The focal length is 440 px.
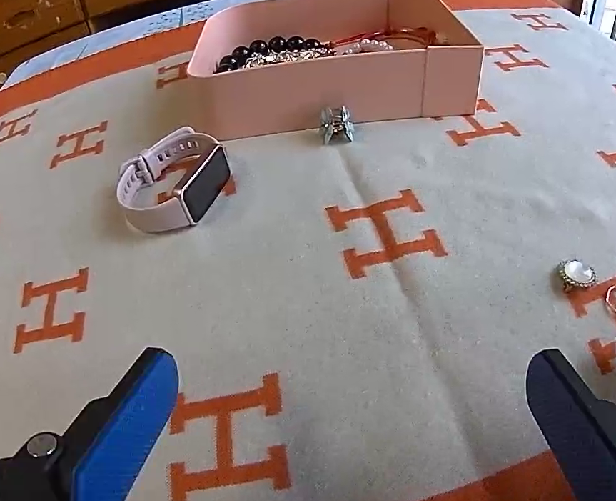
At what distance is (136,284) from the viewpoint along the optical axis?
0.202 meters

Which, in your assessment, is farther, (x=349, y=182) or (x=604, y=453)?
(x=349, y=182)

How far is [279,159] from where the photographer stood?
24.8cm

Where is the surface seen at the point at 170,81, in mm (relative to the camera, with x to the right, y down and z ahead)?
(-115, -137, 331)

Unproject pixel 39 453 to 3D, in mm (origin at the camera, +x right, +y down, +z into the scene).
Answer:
(-53, 40, 68)

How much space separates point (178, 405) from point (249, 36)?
28.7 centimetres

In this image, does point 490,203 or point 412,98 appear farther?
point 412,98

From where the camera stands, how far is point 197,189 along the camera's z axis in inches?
8.47

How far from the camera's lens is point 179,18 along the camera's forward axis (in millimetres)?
441

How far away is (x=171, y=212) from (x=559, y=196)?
0.202 m

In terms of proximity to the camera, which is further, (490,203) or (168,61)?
(168,61)

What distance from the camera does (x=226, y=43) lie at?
0.320 m

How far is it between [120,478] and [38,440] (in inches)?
0.76

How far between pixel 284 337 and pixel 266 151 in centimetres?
12.3

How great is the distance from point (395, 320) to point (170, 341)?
0.095 meters

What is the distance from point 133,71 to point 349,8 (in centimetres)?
20.2

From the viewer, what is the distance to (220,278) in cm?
19.9

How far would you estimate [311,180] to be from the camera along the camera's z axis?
233 mm

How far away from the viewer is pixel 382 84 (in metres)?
0.242

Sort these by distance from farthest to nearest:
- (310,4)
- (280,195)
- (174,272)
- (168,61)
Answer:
(168,61) > (310,4) > (280,195) > (174,272)

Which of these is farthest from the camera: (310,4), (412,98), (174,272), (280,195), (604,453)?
(310,4)

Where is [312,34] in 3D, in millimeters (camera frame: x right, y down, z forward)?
(1, -178, 334)

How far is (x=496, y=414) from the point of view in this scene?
0.144m
